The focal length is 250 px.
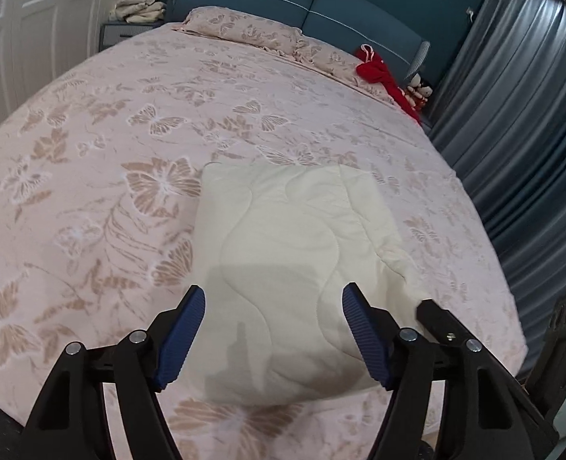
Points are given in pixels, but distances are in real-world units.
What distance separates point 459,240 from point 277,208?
709 mm

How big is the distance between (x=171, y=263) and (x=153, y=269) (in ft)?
0.082

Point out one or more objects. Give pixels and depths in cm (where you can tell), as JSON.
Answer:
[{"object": "cream quilted garment", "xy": [297, 266], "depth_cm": 21.0}, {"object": "blue headboard", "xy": [352, 7]}, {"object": "pink butterfly-patterned bed", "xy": [114, 154], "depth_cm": 34.4}, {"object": "red cloth", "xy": [382, 77], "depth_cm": 123.3}]

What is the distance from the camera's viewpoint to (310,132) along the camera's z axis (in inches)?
24.93

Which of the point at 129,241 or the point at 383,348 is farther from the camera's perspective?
the point at 129,241

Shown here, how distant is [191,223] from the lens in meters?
0.337

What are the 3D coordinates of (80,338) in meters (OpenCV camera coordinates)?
(-0.224, 0.125, 0.184)

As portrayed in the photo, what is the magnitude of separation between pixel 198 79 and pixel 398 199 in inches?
26.60

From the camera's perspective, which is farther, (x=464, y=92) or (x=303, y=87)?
(x=464, y=92)

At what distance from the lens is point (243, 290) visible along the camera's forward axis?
19.9cm

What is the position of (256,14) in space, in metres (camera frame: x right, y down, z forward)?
(-0.153, -1.389, 1.123)

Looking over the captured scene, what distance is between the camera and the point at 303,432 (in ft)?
0.724

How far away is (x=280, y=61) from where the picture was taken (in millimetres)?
1010

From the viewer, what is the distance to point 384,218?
0.860 ft

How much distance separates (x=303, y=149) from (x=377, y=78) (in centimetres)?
114.2

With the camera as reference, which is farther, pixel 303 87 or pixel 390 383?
pixel 303 87

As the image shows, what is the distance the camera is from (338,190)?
277 mm

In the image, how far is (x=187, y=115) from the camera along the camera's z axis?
48.4cm
